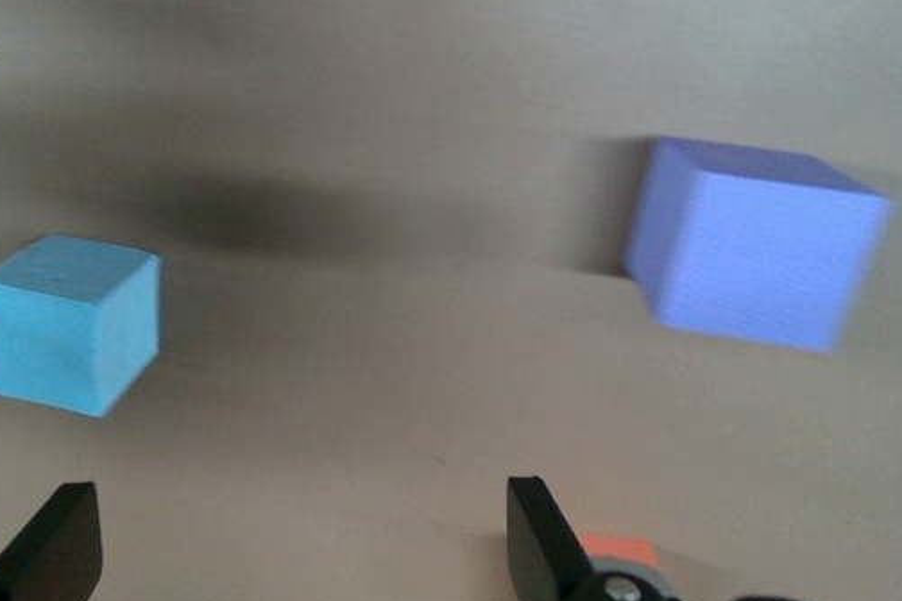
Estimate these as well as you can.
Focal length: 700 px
the blue block at pixel (752,242) vertical displacement from TCP boresight, wrist camera = Up: 0.050 m.
fingertips to the blue block at pixel (752,242) along approach axis = 0.084 m.
the blue block at pixel (752,242) lateral side vs the fingertips = Right.
